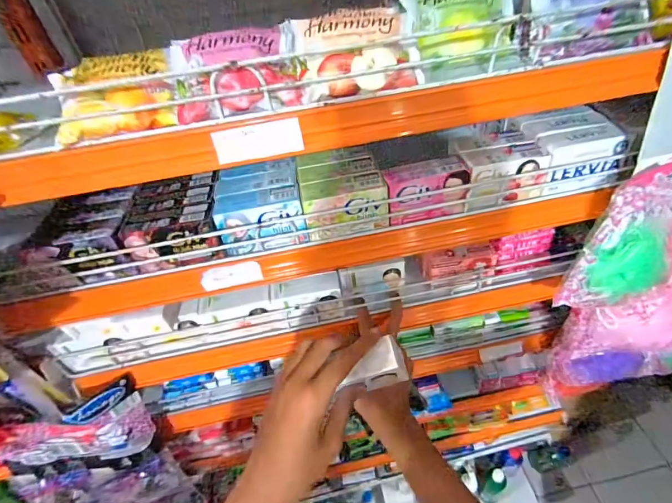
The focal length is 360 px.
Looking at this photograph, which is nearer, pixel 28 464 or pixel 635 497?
pixel 28 464

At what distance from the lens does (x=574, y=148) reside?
0.381m

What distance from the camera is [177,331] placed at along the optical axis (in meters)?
0.487

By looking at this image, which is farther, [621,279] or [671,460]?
[671,460]

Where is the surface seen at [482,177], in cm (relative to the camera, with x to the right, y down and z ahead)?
(16.1, -8.1, 38.8)

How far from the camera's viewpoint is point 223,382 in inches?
24.19

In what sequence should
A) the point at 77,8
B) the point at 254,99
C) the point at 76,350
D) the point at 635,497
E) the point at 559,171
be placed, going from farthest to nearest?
1. the point at 635,497
2. the point at 77,8
3. the point at 76,350
4. the point at 559,171
5. the point at 254,99

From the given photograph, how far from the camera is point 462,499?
38.7cm

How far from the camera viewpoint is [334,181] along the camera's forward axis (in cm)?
39.0

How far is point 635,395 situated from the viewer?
1.281 m

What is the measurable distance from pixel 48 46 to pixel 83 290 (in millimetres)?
403

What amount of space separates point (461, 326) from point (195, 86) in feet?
1.680

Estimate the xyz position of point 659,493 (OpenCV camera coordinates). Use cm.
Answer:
(105.5, 78.7, 115.7)

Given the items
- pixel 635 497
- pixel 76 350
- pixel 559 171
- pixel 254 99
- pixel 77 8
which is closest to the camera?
pixel 254 99

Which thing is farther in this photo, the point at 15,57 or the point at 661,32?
the point at 15,57

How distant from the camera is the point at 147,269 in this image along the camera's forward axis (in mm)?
403

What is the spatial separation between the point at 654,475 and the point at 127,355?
5.295ft

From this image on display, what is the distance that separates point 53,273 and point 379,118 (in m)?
0.369

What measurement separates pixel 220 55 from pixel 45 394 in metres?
0.475

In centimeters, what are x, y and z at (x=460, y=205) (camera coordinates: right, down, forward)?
(14.2, -5.3, 40.6)

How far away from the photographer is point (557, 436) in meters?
1.179

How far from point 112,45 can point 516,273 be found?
707mm

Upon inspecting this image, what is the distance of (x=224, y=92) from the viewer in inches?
11.52
